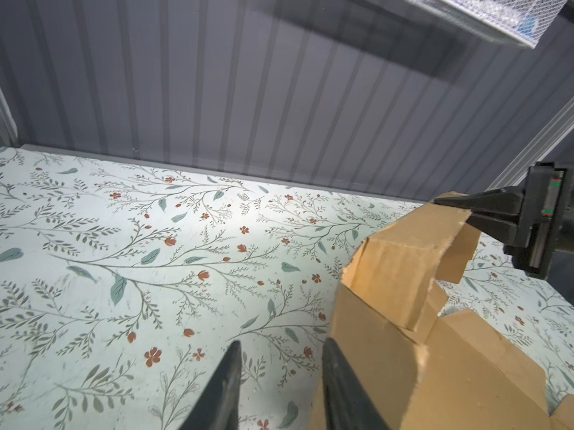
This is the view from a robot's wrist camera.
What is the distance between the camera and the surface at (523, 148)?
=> 27.1 in.
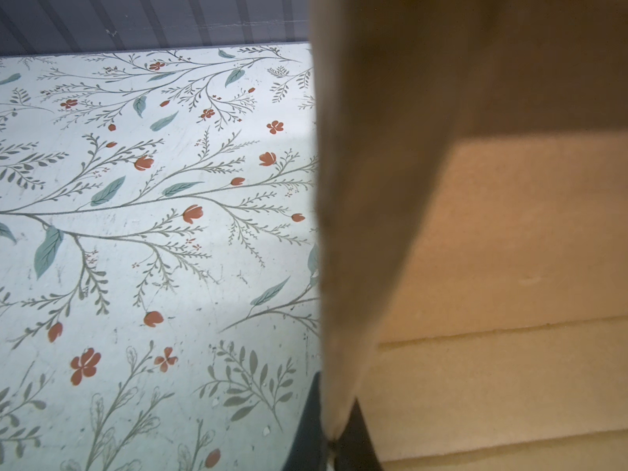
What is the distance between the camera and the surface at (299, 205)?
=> 8.1 in.
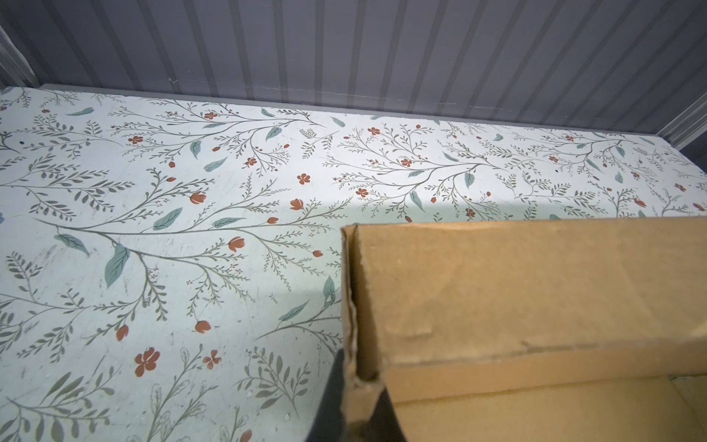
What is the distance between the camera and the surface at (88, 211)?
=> 9.6 in.
